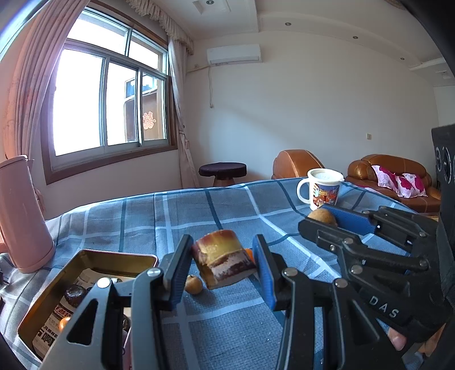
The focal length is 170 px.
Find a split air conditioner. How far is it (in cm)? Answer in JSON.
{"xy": [233, 53], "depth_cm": 185.7}
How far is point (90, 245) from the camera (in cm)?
27.2
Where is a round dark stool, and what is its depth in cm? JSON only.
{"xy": [222, 170], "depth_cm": 202.1}
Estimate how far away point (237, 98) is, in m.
2.19
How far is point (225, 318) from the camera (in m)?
0.15
